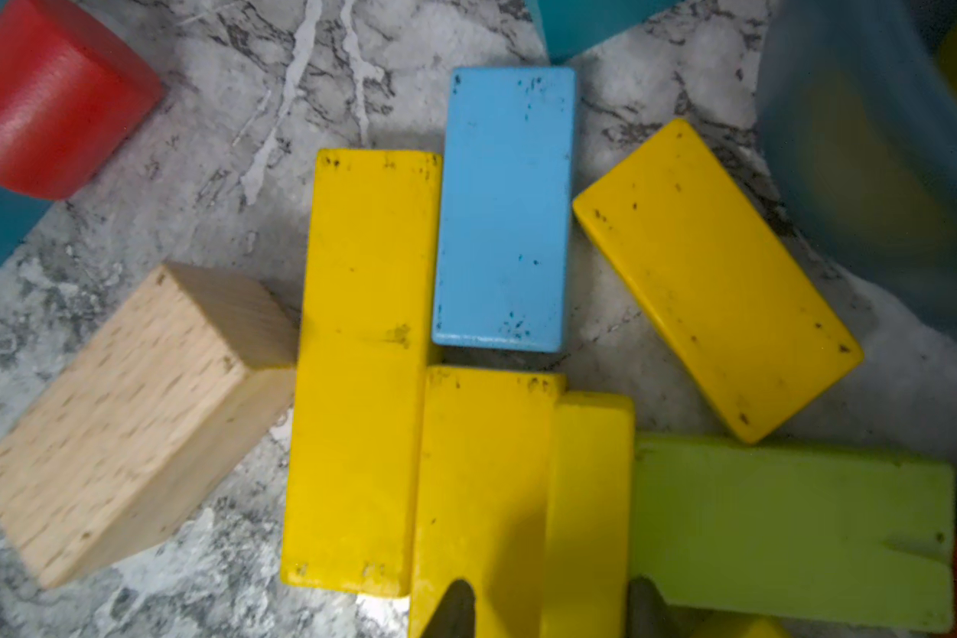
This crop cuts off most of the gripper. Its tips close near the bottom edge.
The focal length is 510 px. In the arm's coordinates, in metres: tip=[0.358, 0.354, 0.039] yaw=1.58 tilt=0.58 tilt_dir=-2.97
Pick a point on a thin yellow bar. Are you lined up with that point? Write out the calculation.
Thin yellow bar: pixel (584, 512)
Going straight down, the gripper lands at: (551, 614)
Offset right in the picture ≈ 0.006 m
Offset up in the picture ≈ 0.018 m
Picture right, in the arm's axes = (cos(yaw), sin(yaw)) = (cos(1.58), sin(1.58)) = (-0.009, 1.000)
Picture up, in the arm's axes = (-sin(yaw), cos(yaw)) = (-1.000, -0.009)
Move = offset right * picture right + offset up * picture up = 0.006 * (-0.009, 1.000) + 0.018 * (-1.000, -0.009) = (-0.018, 0.006) m
Target = tip + move = (0.358, 0.354) + (-0.018, 0.006) = (0.340, 0.360) m
Distance to move = sqrt((-0.018)^2 + 0.006^2) = 0.019 m
Lined up (within 0.02 m)? 0.019 < 0.02, so yes
